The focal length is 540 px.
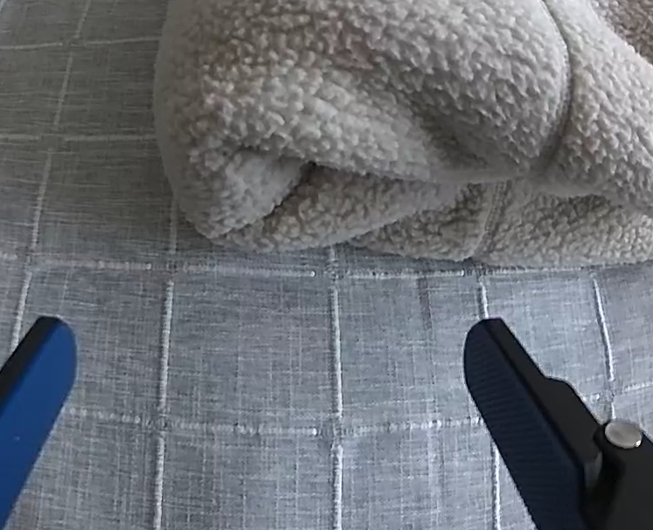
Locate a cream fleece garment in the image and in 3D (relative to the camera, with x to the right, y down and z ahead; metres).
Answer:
(447,23), at (0.037, -0.071, 0.146)

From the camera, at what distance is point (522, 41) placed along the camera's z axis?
14.8 cm

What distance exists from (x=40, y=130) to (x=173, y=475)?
0.177 m

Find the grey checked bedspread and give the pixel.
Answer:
(28, 120)

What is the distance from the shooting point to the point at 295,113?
15.2 cm

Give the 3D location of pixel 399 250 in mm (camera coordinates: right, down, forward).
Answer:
(32, -6, 233)

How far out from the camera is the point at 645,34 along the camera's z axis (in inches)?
6.99

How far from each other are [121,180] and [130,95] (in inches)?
1.94

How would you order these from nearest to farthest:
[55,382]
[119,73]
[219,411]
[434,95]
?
[55,382] → [434,95] → [219,411] → [119,73]

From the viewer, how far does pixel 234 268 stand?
9.10 inches

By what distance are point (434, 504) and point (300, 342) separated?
8.9 cm

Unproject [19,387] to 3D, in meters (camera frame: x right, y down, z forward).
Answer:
(-0.053, 0.023, 0.083)

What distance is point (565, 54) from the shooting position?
0.150 metres

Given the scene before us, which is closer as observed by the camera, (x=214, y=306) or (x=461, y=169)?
(x=461, y=169)

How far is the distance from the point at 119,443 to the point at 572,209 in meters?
0.202

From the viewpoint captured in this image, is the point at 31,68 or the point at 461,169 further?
the point at 31,68

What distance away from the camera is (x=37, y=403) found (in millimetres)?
89

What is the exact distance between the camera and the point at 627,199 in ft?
0.539

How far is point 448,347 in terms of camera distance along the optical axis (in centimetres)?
22.9
